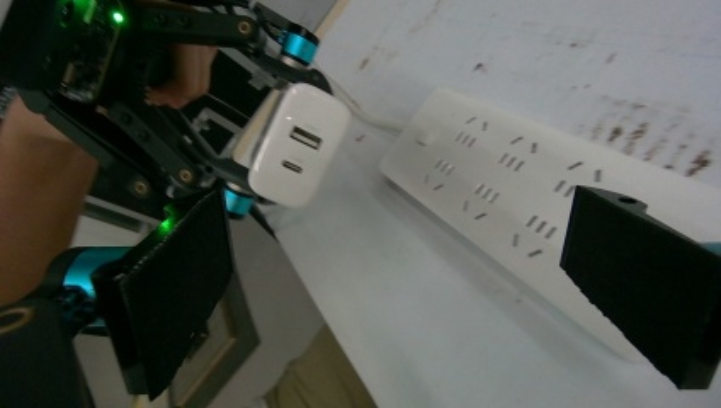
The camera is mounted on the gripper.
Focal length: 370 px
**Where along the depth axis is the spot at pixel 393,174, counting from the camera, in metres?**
That's 0.299 m.

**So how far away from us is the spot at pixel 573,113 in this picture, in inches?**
I'd estimate 9.8 in.

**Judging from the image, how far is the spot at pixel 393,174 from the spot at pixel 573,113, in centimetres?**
Somewhere around 13.4 cm.

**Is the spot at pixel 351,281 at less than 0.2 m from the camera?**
No.

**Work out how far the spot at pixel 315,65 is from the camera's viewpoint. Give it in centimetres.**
52.5 cm, roughly.

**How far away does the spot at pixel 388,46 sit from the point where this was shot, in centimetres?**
The spot at pixel 388,46 sits about 42.7 cm away.

